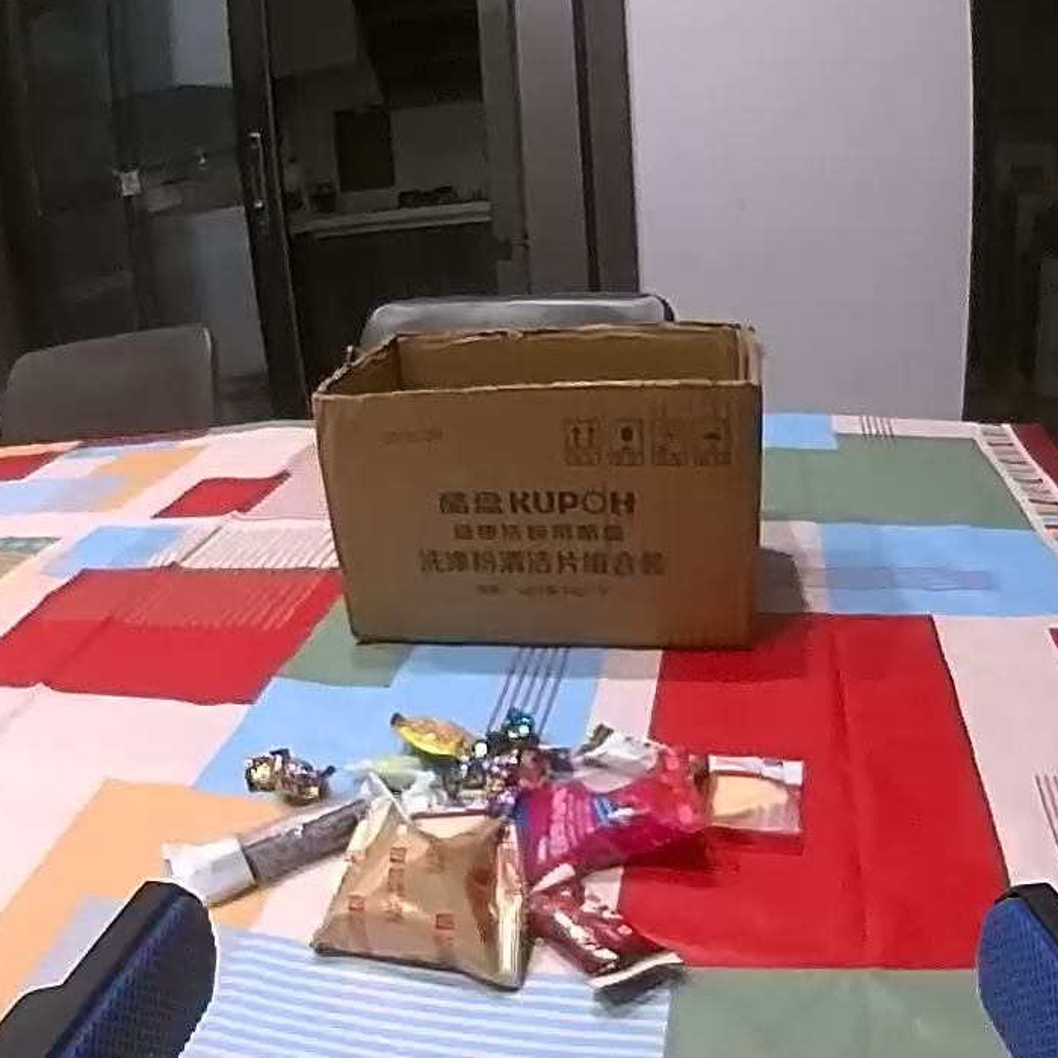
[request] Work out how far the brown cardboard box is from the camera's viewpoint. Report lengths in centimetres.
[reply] 46.7 cm from the camera.
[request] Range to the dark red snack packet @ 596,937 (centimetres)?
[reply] Its depth is about 31.0 cm.
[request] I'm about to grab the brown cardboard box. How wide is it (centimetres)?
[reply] That'd be about 22.8 cm.
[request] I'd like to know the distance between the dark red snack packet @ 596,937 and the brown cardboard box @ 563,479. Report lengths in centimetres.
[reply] About 23.9 cm.
